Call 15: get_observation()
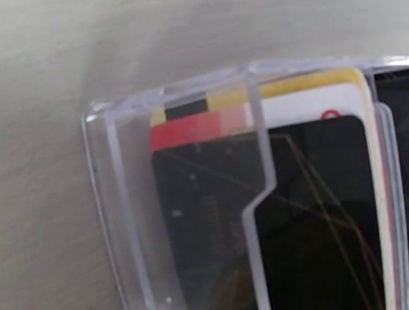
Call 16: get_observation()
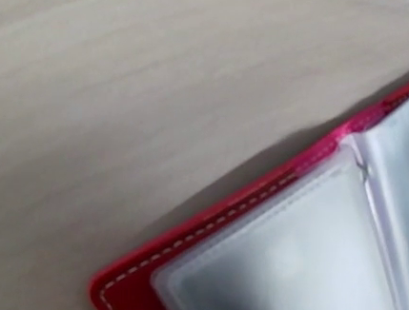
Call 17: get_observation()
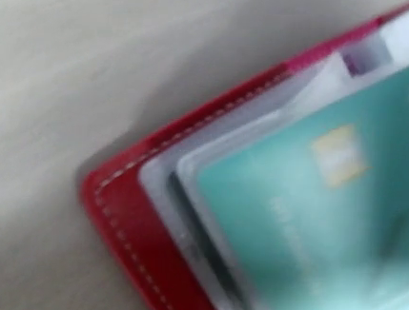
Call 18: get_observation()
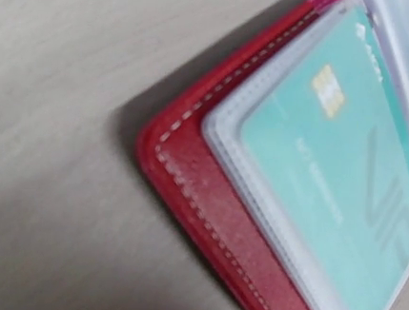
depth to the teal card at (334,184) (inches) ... 3.6
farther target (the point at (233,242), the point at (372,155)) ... point at (372,155)
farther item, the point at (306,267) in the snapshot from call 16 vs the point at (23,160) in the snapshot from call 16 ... point at (306,267) in the snapshot from call 16
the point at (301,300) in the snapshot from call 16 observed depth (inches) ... 3.8
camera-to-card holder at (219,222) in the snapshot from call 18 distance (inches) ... 3.0
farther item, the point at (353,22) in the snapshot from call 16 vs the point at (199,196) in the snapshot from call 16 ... point at (353,22) in the snapshot from call 16
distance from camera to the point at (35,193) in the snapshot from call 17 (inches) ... 2.8
